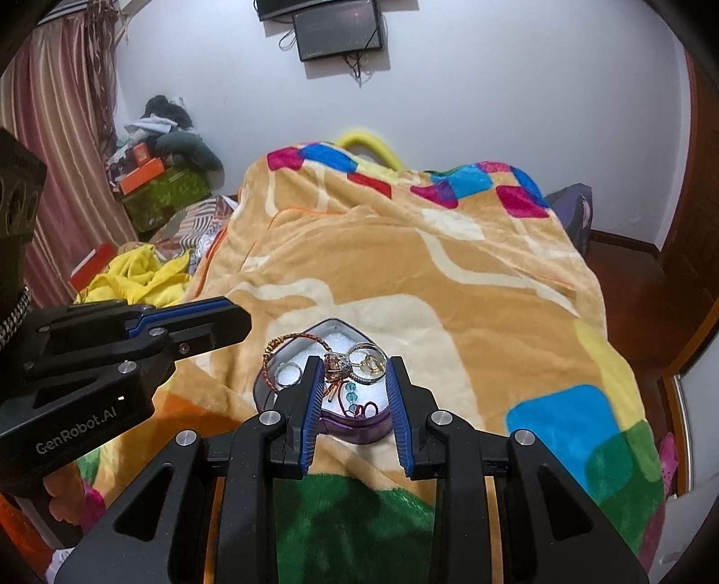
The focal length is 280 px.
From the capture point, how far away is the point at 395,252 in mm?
301

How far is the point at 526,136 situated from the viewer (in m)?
0.987

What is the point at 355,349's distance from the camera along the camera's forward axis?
0.217 m

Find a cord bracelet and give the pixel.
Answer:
[287, 343]

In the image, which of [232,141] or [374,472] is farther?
[232,141]

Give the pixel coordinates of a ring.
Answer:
[356, 364]

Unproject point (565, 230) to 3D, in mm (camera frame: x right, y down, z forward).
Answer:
(985, -305, 962)

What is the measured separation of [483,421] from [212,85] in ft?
6.128

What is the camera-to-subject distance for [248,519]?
41 mm

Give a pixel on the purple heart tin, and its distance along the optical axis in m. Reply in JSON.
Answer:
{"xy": [356, 425], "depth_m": 0.162}

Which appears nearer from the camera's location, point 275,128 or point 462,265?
point 462,265

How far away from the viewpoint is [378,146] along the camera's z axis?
1232 mm

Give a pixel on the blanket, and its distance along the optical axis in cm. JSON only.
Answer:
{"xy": [405, 269], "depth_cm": 28.3}

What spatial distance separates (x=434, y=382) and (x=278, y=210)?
478mm

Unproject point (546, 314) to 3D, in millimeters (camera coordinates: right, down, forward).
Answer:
(194, 17, 225)

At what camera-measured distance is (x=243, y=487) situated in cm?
4.9

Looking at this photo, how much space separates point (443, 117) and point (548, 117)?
55.0 centimetres

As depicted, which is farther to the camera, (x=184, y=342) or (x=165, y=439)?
(x=165, y=439)

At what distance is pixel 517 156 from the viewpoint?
107.9cm

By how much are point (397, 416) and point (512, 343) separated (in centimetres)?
16.9

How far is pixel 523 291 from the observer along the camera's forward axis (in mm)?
255
